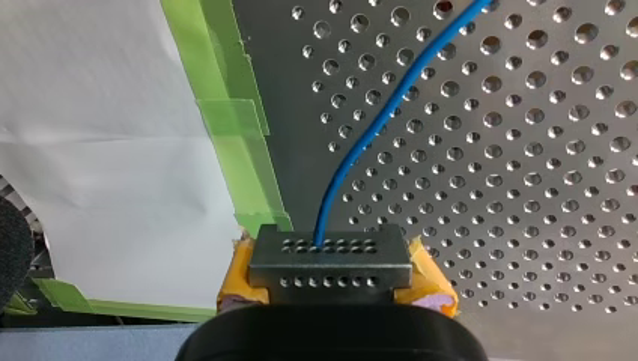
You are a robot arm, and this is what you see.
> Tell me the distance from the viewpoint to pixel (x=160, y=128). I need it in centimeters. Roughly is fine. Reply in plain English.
In this image, the depth of pixel (x=160, y=128) is roughly 31 centimeters.
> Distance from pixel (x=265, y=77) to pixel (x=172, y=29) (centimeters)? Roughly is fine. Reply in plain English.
The vector from pixel (x=172, y=29) to pixel (x=265, y=77) has a length of 6 centimeters.
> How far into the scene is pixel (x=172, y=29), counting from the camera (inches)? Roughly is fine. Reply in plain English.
In camera coordinates, pixel (x=172, y=29) has a depth of 10 inches.
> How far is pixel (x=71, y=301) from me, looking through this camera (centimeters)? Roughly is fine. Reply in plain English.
Along the camera's viewing axis, pixel (x=71, y=301) is 52 centimeters out.
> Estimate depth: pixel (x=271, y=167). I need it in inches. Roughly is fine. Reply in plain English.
The range from the camera to pixel (x=271, y=167) is 12 inches.
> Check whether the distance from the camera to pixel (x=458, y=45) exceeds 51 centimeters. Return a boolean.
False
